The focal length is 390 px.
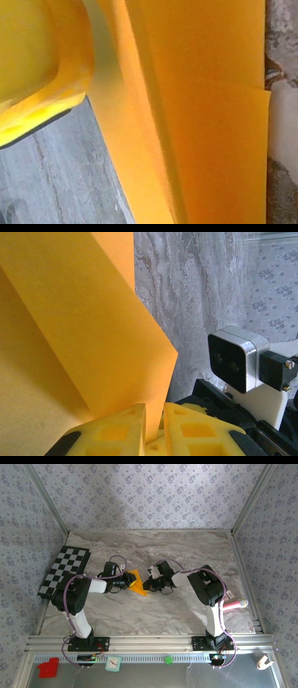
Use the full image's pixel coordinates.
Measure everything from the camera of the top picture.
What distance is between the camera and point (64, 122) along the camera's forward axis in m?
0.190

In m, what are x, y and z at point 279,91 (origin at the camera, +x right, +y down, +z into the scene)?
(0.025, -0.004, 0.072)

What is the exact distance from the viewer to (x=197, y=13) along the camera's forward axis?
8.4cm

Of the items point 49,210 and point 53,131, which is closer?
point 53,131

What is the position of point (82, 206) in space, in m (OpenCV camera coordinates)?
(-0.030, 0.044, 0.184)

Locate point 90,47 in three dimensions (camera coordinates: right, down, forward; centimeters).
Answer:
(-1.2, -1.3, 8.5)

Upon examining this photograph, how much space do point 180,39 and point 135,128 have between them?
0.108 feet

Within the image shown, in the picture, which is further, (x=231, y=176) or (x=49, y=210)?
(x=49, y=210)

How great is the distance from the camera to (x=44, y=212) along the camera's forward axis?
0.252 metres

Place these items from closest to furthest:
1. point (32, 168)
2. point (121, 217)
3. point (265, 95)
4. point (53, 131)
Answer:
point (265, 95)
point (121, 217)
point (53, 131)
point (32, 168)

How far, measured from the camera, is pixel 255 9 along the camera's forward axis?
7.4cm

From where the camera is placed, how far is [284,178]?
73 mm

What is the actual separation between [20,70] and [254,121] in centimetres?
4.5

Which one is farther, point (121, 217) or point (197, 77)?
point (121, 217)

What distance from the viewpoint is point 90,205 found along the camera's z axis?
174 millimetres

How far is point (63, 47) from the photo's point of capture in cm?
7.8

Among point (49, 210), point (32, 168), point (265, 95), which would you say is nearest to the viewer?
point (265, 95)

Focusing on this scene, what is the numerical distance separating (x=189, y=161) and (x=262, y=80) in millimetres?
26

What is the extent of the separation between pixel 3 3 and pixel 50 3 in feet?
0.033

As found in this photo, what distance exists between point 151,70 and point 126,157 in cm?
3.8

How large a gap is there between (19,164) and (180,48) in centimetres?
24.0

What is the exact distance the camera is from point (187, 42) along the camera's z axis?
3.41 inches

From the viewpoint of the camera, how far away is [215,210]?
0.086 meters
